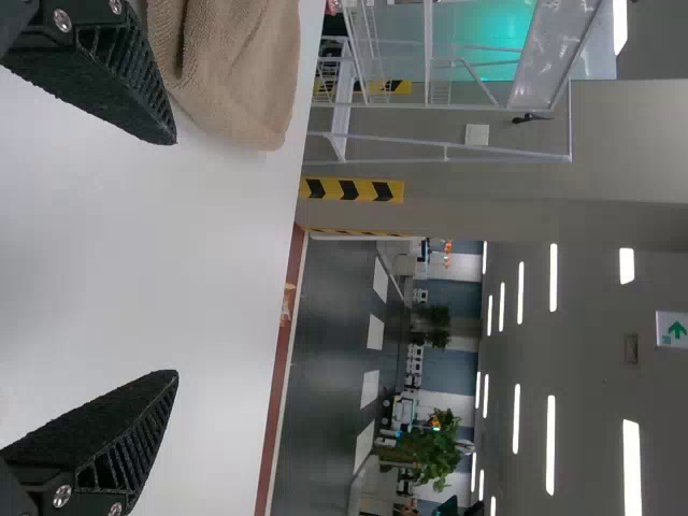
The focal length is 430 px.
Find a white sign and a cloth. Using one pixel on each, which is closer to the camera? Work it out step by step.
White sign: at (672, 323), depth ≈ 268.7 cm
Cloth: at (226, 59), depth ≈ 36.5 cm
Compare the depths: 36.5 < 268.7
Closer to the camera: cloth
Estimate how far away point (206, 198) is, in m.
0.385
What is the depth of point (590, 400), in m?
4.467
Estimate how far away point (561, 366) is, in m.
5.552
